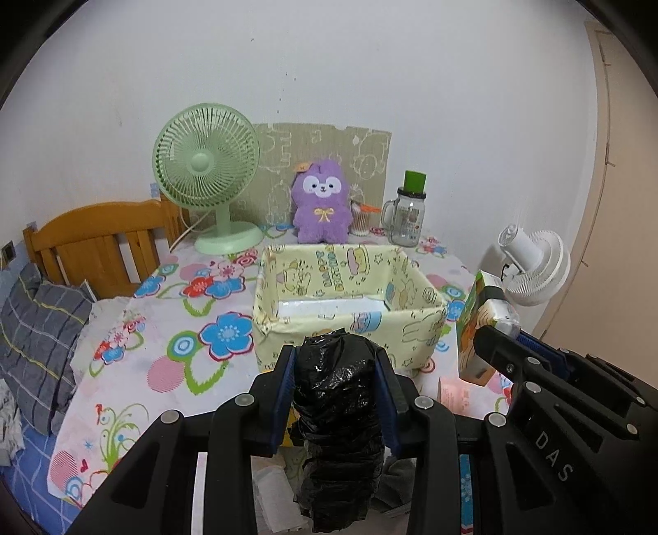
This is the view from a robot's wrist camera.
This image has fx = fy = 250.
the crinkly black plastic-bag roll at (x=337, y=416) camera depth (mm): 99
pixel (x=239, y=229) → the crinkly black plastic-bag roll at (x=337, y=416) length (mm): 573
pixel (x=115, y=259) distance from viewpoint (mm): 622
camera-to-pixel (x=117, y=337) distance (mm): 277
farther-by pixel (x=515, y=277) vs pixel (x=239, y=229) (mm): 106
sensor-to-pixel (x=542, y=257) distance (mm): 608
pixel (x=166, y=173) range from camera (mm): 369
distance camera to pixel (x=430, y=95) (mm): 515
